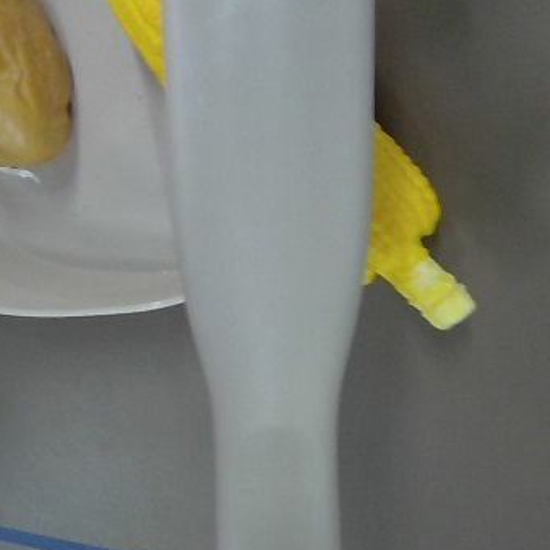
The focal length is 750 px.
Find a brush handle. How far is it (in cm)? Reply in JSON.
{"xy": [268, 0], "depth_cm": 10.3}
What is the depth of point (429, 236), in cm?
28.1
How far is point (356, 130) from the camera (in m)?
0.11
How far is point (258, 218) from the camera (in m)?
0.11
